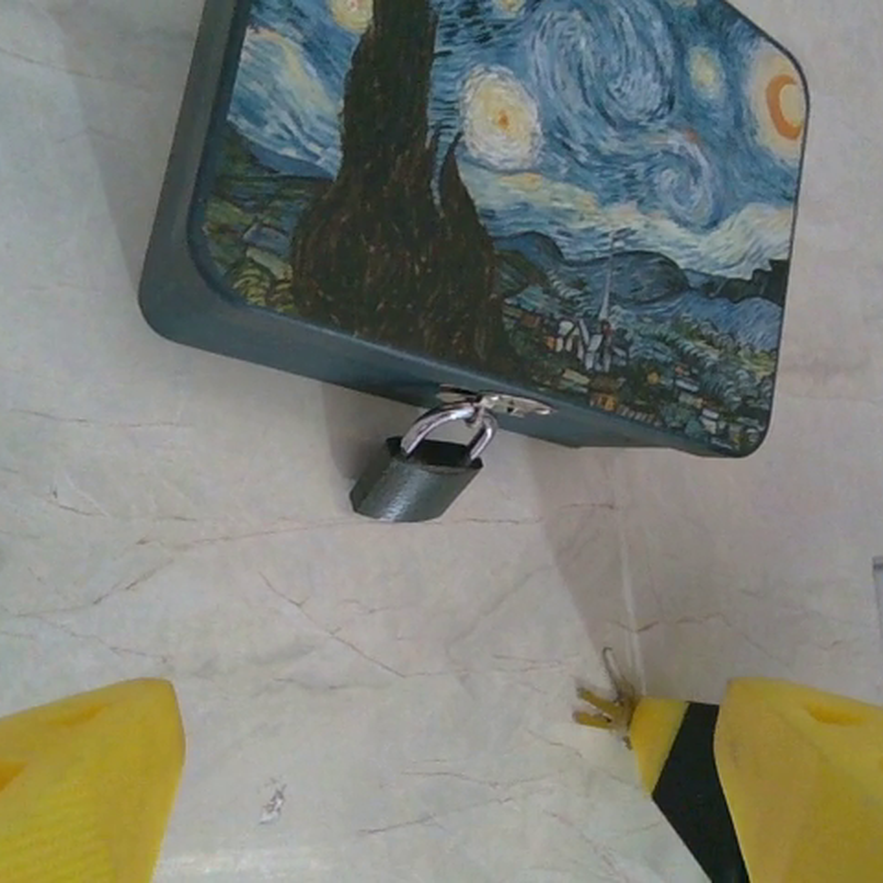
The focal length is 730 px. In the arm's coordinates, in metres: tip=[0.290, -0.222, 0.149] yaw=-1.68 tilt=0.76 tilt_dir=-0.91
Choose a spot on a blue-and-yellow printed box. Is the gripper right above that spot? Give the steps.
Blue-and-yellow printed box: pixel (492, 203)
Spot straight below the gripper: (186, 589)
Offset right in the picture: about 0.046 m
Offset up in the picture: about 0.093 m
Picture right, in the arm's axes = (cos(yaw), sin(yaw)) = (cos(-1.68), sin(-1.68)) = (-0.109, -0.994)
Picture up, in the arm's axes = (-sin(yaw), cos(yaw)) = (0.994, -0.109)
Move = offset right * picture right + offset up * picture up = 0.046 * (-0.109, -0.994) + 0.093 * (0.994, -0.109) = (0.087, -0.056) m
Target = tip + move = (0.290, -0.222) + (0.087, -0.056) = (0.377, -0.278) m
Length of the move = sqrt(0.087^2 + (-0.056)^2) = 0.103 m
Lined up (within 0.02 m)? 0.103 >= 0.02, so no
